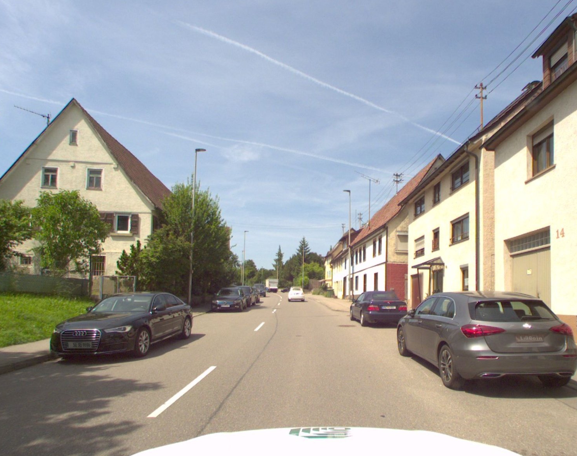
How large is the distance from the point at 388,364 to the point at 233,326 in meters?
8.84

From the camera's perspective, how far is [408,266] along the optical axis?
23100mm

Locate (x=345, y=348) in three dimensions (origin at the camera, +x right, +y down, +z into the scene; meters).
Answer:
(1.40, 2.88, 8.74)

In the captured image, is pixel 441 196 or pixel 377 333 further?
pixel 441 196

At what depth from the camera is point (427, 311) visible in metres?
6.65

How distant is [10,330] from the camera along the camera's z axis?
10.0m

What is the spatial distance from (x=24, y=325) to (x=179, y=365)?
614cm

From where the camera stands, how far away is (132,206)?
911 inches

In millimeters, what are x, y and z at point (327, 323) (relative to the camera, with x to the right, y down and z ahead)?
(1637, 3909, 15231)

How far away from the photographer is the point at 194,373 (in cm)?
649

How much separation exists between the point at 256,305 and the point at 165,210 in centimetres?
978

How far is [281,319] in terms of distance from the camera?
17.4 m

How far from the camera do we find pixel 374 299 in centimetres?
1402

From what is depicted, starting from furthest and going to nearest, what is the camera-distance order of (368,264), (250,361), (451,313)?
(368,264) → (250,361) → (451,313)

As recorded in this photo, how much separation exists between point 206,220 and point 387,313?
15567 millimetres

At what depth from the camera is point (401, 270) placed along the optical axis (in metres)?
24.0

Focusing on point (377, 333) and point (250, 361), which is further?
point (377, 333)

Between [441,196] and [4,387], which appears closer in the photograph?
[4,387]

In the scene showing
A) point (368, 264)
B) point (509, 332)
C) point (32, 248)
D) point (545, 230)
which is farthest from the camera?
point (368, 264)

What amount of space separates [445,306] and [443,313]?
157mm

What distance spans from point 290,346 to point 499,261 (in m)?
8.01

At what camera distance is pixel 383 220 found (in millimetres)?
29156

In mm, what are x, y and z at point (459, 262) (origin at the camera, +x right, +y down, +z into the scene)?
(7370, 1491, 15713)
